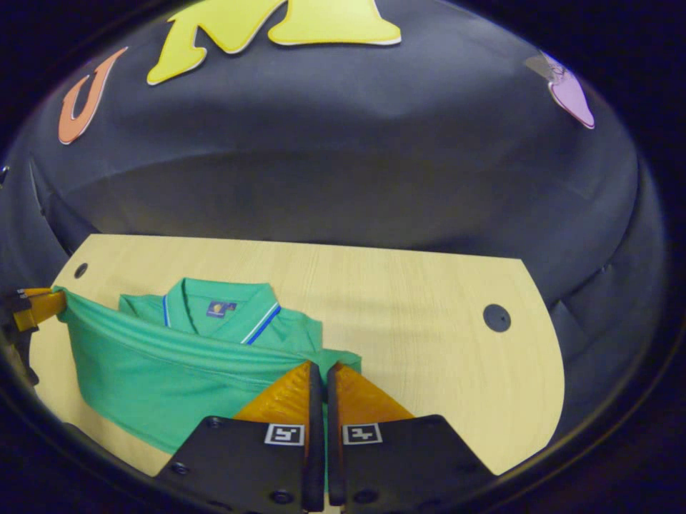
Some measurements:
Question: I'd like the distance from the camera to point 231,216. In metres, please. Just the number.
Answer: 0.340

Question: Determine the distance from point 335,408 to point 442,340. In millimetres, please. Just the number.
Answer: 229

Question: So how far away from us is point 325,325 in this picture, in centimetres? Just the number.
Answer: 27.2

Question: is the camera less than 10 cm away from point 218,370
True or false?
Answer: false

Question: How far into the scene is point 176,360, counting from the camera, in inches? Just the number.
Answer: 6.9

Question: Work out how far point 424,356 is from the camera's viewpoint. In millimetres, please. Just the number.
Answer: 243

